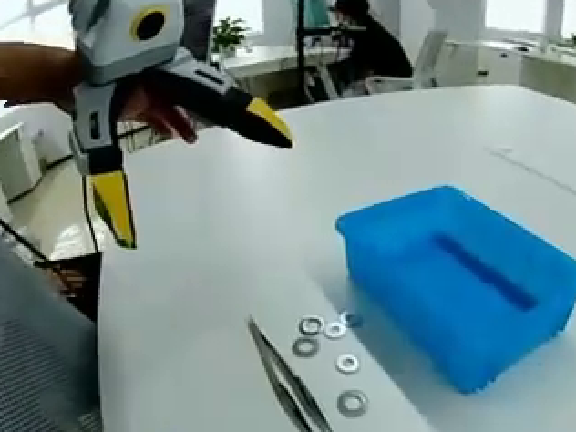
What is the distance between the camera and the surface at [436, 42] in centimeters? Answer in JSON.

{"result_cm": 214.0}

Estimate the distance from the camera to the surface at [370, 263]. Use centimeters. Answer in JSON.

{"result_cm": 27.1}

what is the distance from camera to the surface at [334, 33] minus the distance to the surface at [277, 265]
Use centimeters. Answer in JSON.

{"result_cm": 160.8}

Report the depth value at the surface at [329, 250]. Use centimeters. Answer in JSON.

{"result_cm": 36.4}

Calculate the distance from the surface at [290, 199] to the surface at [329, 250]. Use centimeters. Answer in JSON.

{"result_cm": 12.6}

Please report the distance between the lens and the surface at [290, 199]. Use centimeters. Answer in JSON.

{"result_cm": 47.3}

